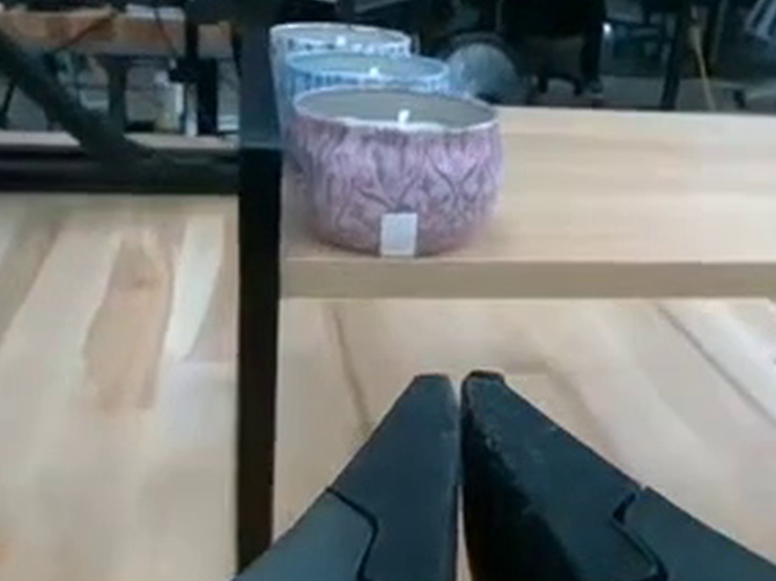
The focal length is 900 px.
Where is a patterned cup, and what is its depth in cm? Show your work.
Position in the image: (398, 149)
Opposite edges: (305, 171), (500, 171)
Span in pixels = 500 − 305 = 195 px
True span ≈ 5.3 cm
Distance = focal length × true span ÷ span in pixels = 900 × 5.3 ÷ 195 = 24.5 cm
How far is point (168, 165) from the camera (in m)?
0.730
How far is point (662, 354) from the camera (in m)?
0.523
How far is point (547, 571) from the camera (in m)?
0.072
